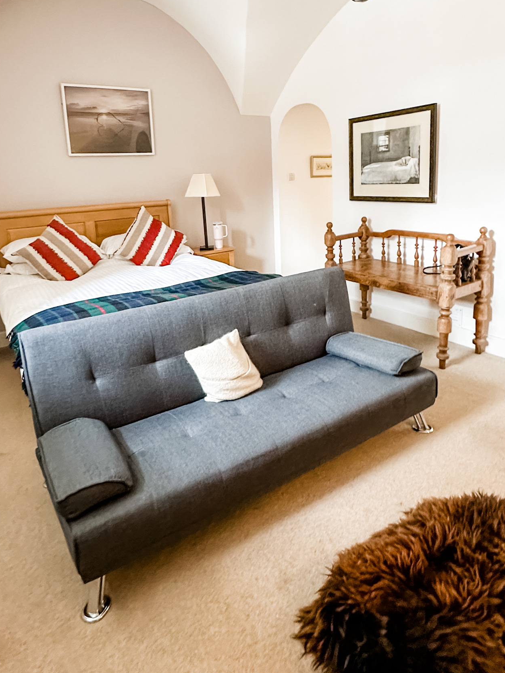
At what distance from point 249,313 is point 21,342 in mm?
1039

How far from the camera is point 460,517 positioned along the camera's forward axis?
5.81 feet

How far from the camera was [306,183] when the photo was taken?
5.19 meters

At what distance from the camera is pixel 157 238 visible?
3846 mm

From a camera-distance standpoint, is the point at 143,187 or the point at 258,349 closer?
the point at 258,349

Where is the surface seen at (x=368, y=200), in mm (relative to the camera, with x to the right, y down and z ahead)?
(1066, -1268, 3895)

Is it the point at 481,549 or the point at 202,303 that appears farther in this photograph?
the point at 202,303

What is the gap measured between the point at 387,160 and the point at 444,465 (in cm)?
255

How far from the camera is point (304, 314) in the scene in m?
2.45

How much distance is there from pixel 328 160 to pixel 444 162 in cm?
233

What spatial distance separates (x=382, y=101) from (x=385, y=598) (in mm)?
3471

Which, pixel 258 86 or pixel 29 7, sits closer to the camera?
pixel 29 7

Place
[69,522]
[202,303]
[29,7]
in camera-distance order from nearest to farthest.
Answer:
[69,522] < [202,303] < [29,7]

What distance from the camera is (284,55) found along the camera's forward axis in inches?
153

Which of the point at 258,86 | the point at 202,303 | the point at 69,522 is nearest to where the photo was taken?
the point at 69,522

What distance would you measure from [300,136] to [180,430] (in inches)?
165

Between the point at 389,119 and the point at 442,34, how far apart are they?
695 millimetres

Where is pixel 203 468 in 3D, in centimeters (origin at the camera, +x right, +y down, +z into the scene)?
(-18, 45, 166)

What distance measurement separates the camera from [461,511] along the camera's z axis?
1798 millimetres

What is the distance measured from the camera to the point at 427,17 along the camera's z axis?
2.95 meters

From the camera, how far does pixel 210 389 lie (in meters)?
2.07

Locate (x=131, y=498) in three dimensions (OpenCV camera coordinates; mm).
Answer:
(-398, 510, 1523)

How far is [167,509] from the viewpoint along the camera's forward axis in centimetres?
155
